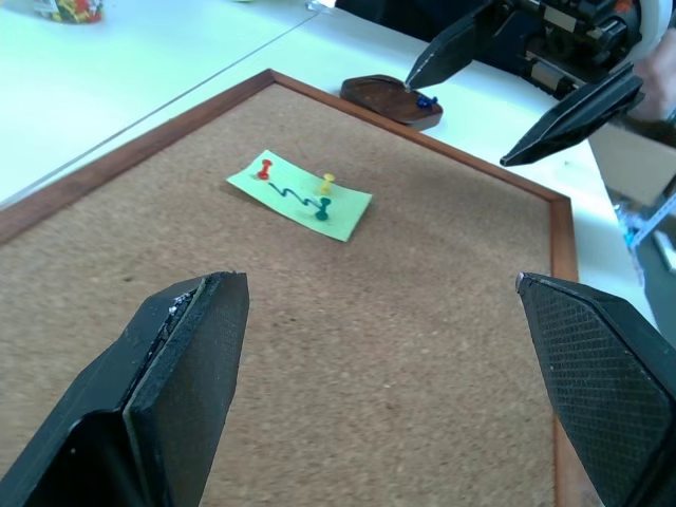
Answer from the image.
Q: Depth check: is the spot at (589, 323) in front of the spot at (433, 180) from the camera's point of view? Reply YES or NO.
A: YES
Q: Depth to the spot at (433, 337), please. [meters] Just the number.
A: 0.213
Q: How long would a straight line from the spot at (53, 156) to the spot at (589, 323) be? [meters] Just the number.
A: 0.280
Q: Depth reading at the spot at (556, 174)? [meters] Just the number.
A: 0.420
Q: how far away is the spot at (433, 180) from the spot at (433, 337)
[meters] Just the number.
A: 0.157
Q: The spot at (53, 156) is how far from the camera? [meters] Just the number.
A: 0.242
